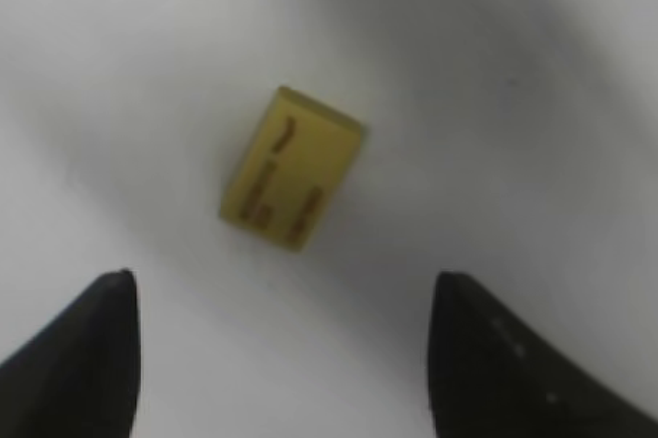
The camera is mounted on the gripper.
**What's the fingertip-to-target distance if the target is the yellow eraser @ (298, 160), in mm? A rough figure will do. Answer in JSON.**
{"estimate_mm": 50}

